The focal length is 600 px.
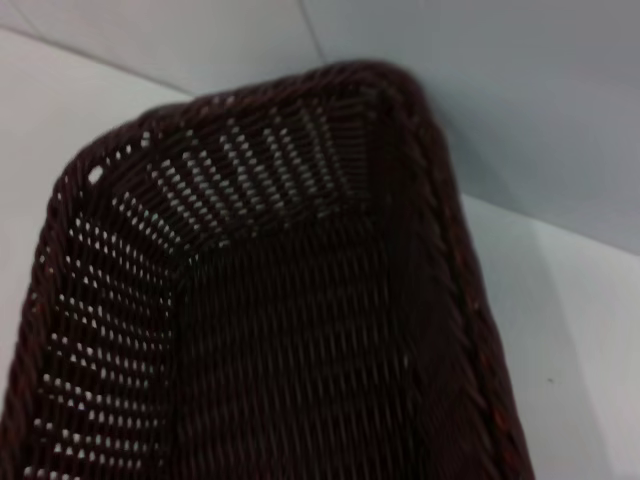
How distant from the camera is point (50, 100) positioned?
22.88 inches

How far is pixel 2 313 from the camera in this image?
0.469 meters

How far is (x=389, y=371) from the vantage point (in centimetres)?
38.8

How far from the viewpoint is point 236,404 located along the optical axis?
16.03 inches

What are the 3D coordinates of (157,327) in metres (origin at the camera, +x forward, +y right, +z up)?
(0.438, -0.122, -0.062)

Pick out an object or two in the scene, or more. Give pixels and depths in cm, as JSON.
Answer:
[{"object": "basket", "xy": [279, 329], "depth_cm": 42.5}]

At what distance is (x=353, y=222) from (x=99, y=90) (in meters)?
0.290

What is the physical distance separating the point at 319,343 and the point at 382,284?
0.059 m

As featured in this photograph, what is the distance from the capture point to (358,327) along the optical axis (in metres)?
0.409

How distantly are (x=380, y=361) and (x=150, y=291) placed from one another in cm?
17.4

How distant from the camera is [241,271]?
0.457 meters

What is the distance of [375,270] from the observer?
424 millimetres

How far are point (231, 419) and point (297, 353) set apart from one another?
0.199 feet

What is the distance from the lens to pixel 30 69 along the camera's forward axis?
618 mm

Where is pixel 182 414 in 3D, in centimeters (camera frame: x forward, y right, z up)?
(41.4, -9.8, -11.8)
